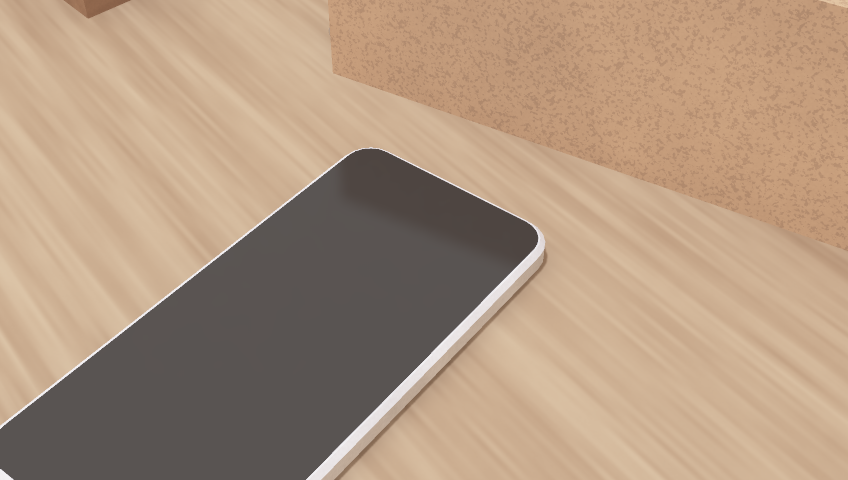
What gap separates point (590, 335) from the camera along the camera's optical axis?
29.4 cm

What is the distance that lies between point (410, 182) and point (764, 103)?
0.337 ft

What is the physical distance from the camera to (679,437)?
0.27 m

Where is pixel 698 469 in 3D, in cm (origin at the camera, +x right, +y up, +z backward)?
(6.6, -5.5, -26.4)

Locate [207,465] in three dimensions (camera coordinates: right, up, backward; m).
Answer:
(-0.050, -0.052, -0.255)

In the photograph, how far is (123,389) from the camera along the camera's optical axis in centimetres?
27.1

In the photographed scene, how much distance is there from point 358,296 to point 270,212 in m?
0.05

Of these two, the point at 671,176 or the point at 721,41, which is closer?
the point at 721,41

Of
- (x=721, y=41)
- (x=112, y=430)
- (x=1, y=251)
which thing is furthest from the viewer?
(x=1, y=251)

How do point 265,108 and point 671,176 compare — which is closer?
point 671,176

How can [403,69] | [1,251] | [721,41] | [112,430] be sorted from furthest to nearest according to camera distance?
[403,69]
[1,251]
[721,41]
[112,430]

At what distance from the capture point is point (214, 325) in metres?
0.29

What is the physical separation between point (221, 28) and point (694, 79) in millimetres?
179

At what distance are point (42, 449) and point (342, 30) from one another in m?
0.17

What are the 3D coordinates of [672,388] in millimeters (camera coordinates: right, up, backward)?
(64, -38, -281)

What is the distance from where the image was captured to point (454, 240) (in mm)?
309

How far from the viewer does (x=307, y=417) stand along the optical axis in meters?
0.27

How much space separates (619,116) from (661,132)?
0.01m

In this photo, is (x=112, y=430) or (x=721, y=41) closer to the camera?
(x=112, y=430)

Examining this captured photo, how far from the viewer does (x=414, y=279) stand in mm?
298

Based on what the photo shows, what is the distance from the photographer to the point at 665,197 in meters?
0.33

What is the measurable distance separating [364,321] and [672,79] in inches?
4.40

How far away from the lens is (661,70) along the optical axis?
312 mm
